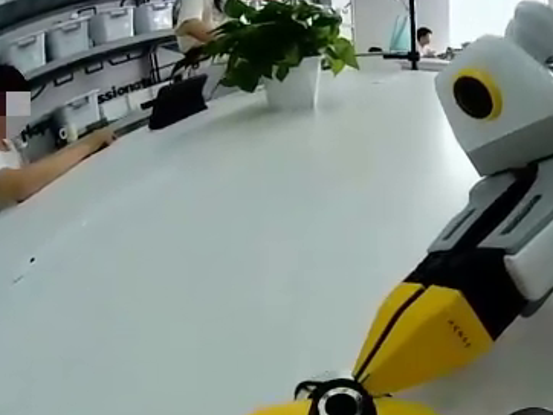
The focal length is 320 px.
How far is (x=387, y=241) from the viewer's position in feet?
0.77

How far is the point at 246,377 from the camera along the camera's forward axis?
15.3cm

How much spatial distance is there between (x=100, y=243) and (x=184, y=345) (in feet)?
0.72

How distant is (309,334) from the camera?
17.0cm

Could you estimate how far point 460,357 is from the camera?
0.09 meters

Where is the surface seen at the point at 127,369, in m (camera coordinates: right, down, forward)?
(-0.100, 0.095, 0.171)

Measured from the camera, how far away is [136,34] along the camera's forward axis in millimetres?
1859

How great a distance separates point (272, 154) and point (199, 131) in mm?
332

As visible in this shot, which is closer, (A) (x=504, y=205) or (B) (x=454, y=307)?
(B) (x=454, y=307)

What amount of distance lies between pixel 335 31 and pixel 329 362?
719 millimetres

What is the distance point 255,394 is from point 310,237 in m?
0.14

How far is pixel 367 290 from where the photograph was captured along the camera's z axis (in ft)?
0.63

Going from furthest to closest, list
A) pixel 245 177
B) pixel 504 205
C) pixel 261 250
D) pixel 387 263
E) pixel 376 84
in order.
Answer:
1. pixel 376 84
2. pixel 245 177
3. pixel 261 250
4. pixel 387 263
5. pixel 504 205

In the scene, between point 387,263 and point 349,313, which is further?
point 387,263

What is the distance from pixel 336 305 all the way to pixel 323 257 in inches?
2.03

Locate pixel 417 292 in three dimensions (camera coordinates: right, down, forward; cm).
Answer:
(5.4, 3.2, 11.3)

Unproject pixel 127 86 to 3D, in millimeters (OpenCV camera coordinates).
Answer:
(-1314, -1047, 2425)

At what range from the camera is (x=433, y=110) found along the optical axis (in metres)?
0.61

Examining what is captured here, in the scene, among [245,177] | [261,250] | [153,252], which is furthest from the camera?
[245,177]

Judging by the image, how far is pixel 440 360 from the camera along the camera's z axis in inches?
3.55

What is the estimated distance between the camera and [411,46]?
167.4 cm

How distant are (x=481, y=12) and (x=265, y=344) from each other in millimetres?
5338

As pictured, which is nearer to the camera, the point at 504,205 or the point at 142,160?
the point at 504,205
